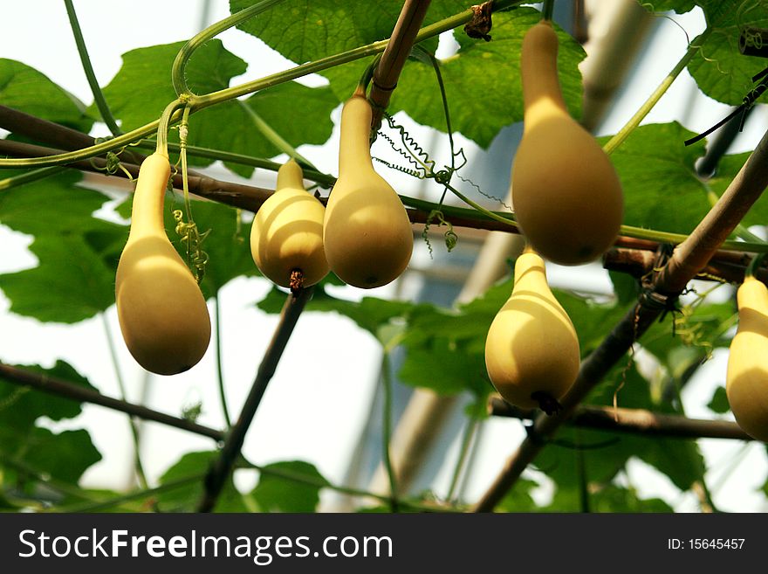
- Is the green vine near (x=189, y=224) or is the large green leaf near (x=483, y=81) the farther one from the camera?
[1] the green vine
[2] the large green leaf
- [2] the large green leaf
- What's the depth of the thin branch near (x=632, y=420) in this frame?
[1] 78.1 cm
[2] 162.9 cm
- [2] 162.9 cm
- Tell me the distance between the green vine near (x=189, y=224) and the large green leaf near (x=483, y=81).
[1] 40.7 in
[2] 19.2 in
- [2] 19.2 in
